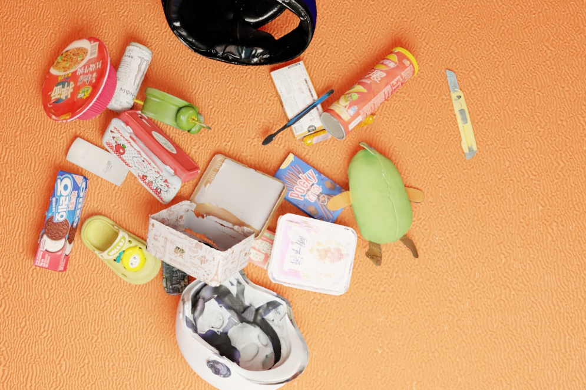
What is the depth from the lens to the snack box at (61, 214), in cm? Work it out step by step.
Opposite edges: (74, 173), (47, 269)
Actual size across the line of sight ~ 20.7 cm
Apparent size = sqrt((74 - 47)**2 + (269 - 173)**2) = 100 px
Focal length ~ 540 px
Depth = focal length * actual size / apparent size = 540 * 20.7 / 100 = 111.8 cm
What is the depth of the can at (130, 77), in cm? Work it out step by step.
Opposite edges: (142, 44), (115, 111)
Actual size across the line of sight ~ 15.5 cm
Apparent size = sqrt((142 - 115)**2 + (111 - 44)**2) = 72 px
Depth = focal length * actual size / apparent size = 540 * 15.5 / 72 = 116.2 cm
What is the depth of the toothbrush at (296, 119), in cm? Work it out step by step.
Opposite edges: (262, 144), (333, 90)
Actual size across the line of sight ~ 18.6 cm
Apparent size = sqrt((333 - 262)**2 + (144 - 90)**2) = 89 px
Depth = focal length * actual size / apparent size = 540 * 18.6 / 89 = 112.9 cm
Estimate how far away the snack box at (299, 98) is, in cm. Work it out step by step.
Opposite edges: (286, 65), (312, 132)
Actual size across the line of sight ~ 15.2 cm
Apparent size = sqrt((312 - 286)**2 + (132 - 65)**2) = 72 px
Depth = focal length * actual size / apparent size = 540 * 15.2 / 72 = 114.0 cm
